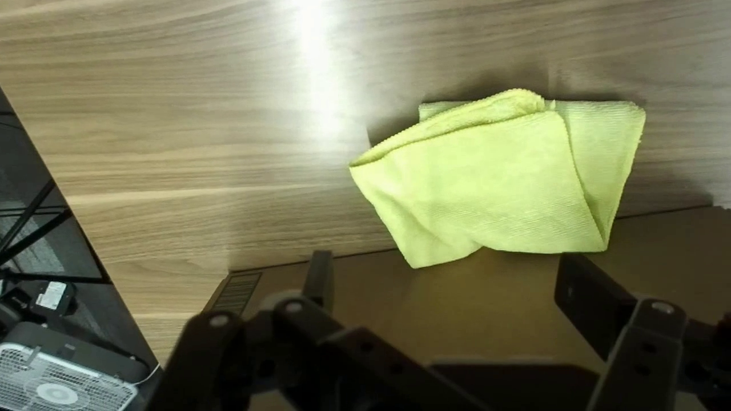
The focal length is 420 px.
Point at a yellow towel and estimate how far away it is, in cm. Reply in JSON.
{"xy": [498, 177], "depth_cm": 32.3}
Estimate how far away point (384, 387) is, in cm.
7.9
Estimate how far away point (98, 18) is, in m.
0.33
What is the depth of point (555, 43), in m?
0.30
